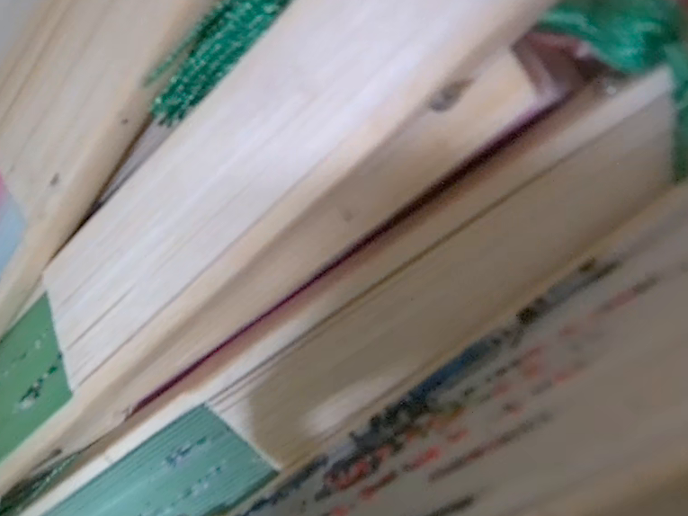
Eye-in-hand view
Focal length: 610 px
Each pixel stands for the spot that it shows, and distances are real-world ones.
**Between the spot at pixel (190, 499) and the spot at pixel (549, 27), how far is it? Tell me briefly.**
approx 9.4 centimeters

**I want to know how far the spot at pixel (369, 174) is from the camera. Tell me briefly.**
Approximately 8.6 centimeters.

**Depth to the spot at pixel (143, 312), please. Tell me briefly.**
Roughly 9.5 centimeters from the viewpoint.

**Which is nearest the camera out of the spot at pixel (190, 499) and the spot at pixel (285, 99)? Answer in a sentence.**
It looks like the spot at pixel (285, 99) is nearer.

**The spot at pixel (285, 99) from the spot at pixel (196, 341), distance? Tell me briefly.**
Roughly 4.0 centimeters.

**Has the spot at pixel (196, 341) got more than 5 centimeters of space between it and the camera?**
yes

